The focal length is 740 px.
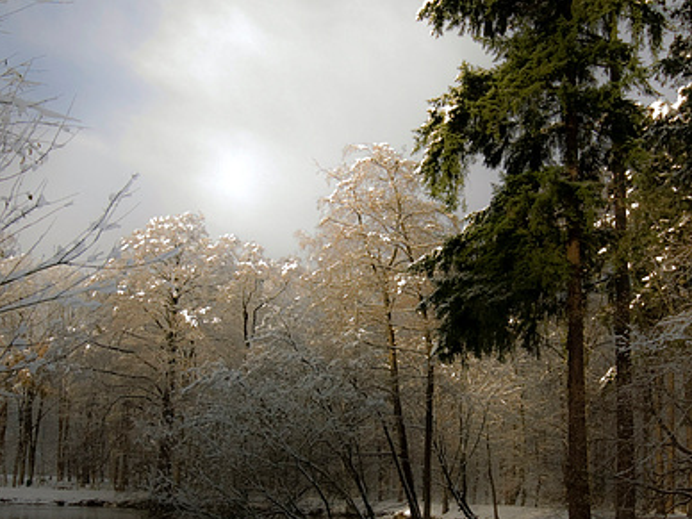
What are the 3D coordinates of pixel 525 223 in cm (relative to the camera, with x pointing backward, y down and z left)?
(-1392, -64, -341)

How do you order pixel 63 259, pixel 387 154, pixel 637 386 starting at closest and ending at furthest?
pixel 63 259 → pixel 637 386 → pixel 387 154

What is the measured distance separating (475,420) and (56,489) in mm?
24040

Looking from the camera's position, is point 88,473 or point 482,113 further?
point 88,473

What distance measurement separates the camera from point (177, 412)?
20.4 metres

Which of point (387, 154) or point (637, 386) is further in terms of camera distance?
point (387, 154)

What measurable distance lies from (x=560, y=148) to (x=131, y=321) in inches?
774

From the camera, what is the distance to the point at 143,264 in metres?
3.30

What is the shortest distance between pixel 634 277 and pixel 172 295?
2007 cm

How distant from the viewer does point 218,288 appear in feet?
103

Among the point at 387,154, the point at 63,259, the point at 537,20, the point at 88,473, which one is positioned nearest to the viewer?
the point at 63,259

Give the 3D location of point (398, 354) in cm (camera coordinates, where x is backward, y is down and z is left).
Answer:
(-1992, 261, -147)

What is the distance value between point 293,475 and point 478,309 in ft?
21.0

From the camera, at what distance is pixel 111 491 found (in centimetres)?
3981

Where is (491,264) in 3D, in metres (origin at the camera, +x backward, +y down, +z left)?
(-14.29, 0.14, -2.85)

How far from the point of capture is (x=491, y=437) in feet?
112

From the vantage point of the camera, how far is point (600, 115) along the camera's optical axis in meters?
14.0

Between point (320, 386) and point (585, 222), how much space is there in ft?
23.3

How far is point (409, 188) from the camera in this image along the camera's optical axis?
68.8 feet

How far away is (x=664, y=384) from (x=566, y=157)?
15.9 feet

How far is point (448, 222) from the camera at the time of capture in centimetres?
2106

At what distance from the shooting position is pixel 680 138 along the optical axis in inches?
629

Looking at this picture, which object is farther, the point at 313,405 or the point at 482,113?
the point at 313,405
